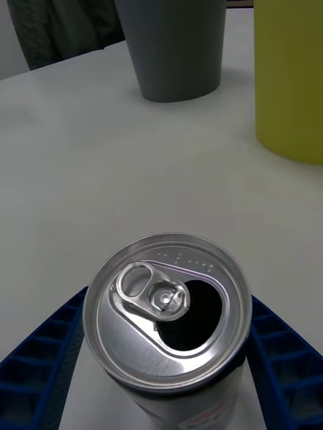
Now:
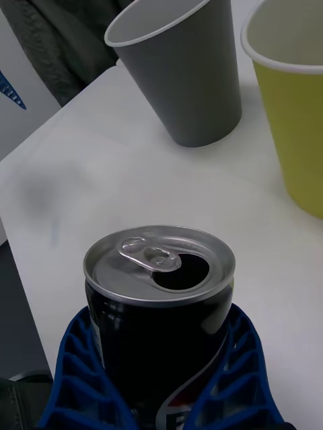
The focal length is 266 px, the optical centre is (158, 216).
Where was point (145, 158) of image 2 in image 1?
[109, 106]
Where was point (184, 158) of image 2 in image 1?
[153, 109]
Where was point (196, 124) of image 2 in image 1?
[174, 69]
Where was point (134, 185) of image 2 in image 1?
[89, 123]
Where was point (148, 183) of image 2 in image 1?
[105, 124]
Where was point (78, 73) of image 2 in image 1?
[61, 50]
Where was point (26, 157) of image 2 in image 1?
out of view
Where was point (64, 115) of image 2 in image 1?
[33, 72]
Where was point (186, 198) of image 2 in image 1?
[146, 137]
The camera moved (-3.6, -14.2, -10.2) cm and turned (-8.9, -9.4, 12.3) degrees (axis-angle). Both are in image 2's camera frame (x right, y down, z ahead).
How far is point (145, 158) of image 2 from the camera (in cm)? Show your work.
Match in image 1: (109, 106)
Lens distortion: small
Corrected for the turn = (109, 106) rotated by (8.9, 9.4, -12.3) degrees = (123, 67)
Parallax in y = 67 - 158 = -91 px
Pixels from centre = 67 - 216 = -149 px
Depth = (focal length * move down - pixels from centre * move ahead) / parallax = (266 * (-14.2) - (-149) * (-10.2)) / (-91) = (-3777.2 - 1519.8) / (-91) = -5297 / (-91) = 58.2 cm
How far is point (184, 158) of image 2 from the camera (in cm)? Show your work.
Match in image 1: (153, 109)
Lens distortion: small
Corrected for the turn = (153, 109) rotated by (8.9, 9.4, -12.3) degrees = (169, 56)
Parallax in y = 56 - 158 = -102 px
Pixels from centre = 56 - 216 = -160 px
Depth = (focal length * move down - pixels from centre * move ahead) / parallax = (266 * (-14.2) - (-160) * (-10.2)) / (-102) = (-3777.2 - 1632) / (-102) = -5409.2 / (-102) = 53.0 cm
